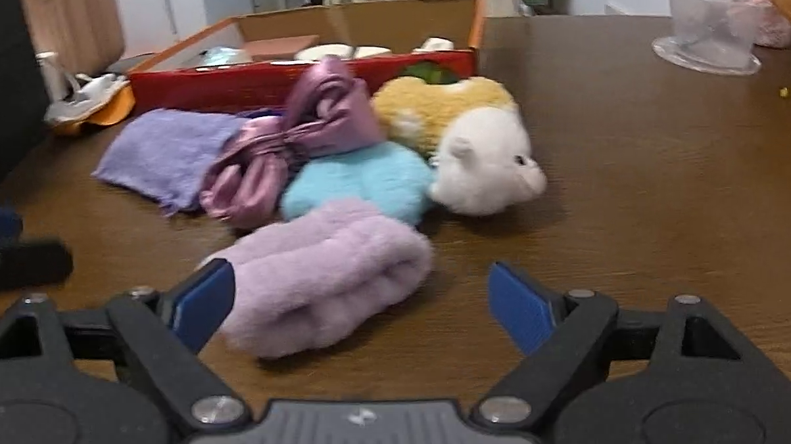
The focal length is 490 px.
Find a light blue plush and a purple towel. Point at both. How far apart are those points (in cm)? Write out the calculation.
Light blue plush: at (355, 183), depth: about 28.1 cm
Purple towel: at (164, 153), depth: about 35.6 cm
Gap across the image: about 15.0 cm
Depth gap = 35.6 - 28.1 = 7.5 cm
Straight-line distance = sqrt(gap across the image^2 + depth gap^2) = sqrt(15.0^2 + 7.5^2) = 16.8 cm
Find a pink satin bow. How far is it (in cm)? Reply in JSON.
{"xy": [290, 137], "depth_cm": 30.2}
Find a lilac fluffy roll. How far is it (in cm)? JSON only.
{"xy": [335, 261], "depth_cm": 21.3}
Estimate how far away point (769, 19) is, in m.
0.49
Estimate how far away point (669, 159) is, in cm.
31.1
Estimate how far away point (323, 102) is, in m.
0.29
